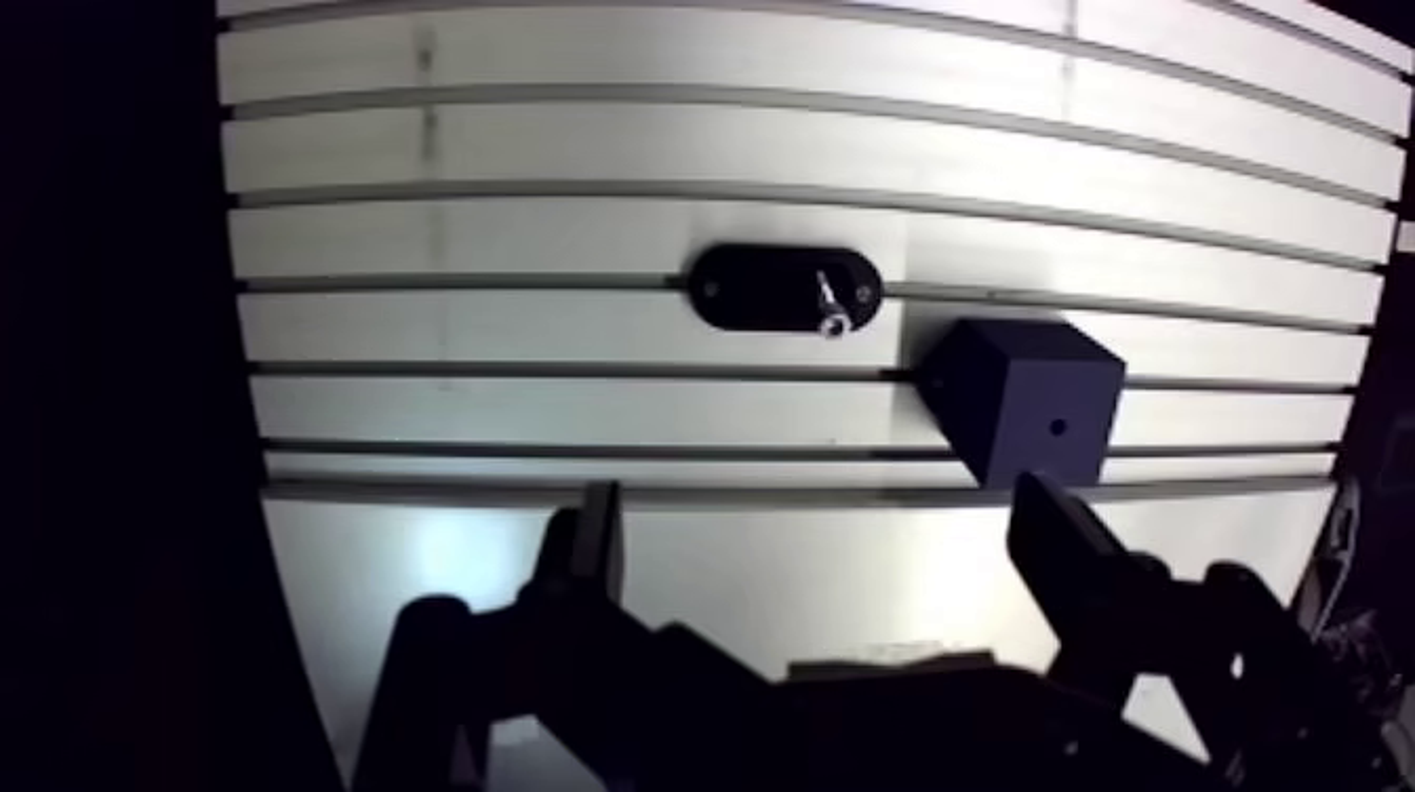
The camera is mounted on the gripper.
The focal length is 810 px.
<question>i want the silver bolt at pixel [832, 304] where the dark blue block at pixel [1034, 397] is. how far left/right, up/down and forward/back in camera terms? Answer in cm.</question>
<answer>right: 10.6 cm, down: 4.5 cm, back: 0.6 cm</answer>
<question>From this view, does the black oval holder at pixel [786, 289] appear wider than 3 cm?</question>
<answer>yes</answer>
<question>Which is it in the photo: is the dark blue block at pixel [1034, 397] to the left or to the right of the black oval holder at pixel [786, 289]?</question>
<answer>right</answer>
